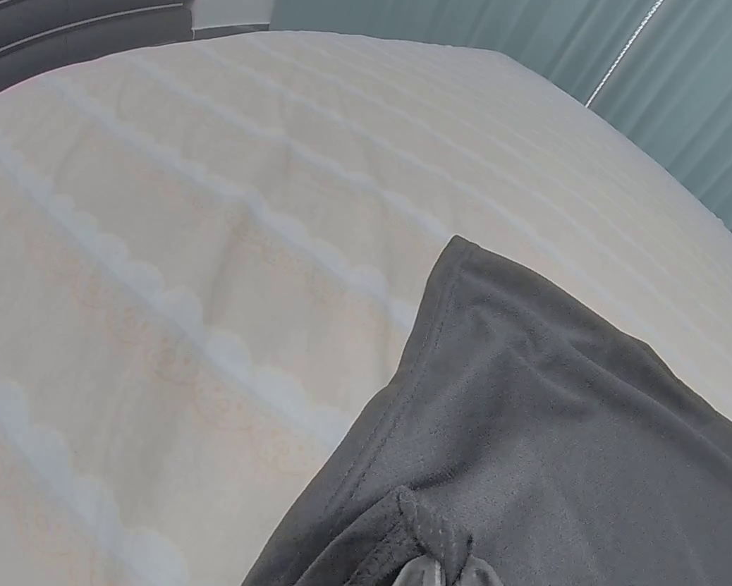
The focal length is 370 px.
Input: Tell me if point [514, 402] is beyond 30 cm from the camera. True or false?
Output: False.
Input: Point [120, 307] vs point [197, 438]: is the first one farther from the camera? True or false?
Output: True.
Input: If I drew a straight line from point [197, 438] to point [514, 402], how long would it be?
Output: ~13.8 cm.
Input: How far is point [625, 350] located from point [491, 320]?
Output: ~9.7 cm.
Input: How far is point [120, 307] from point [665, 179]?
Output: ~112.1 cm.
